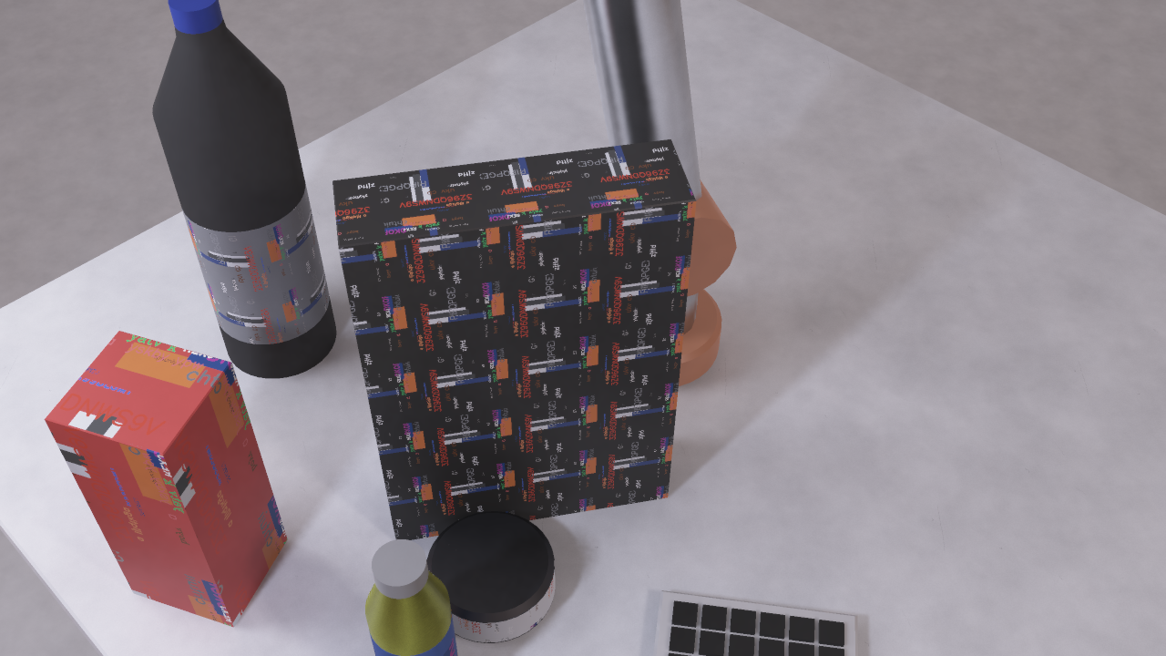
**Question:** Which is the more distant of the box seen at (172, 475) and the can seen at (495, 575)?
**Answer:** The can.

**Question:** Which is the more distant of pixel (1007, 153) and the bottle seen at (243, 196)?
**Answer:** Pixel (1007, 153).

**Question:** Which is the more distant of pixel (828, 637) and pixel (424, 566)?
**Answer:** Pixel (828, 637).

**Question:** Which is the more distant of pixel (206, 576) and pixel (521, 152)?
**Answer:** Pixel (521, 152).

**Question:** Compute the depth of pixel (148, 281) in camera coordinates. In cm, please. Round it.
**Answer:** 102 centimeters.

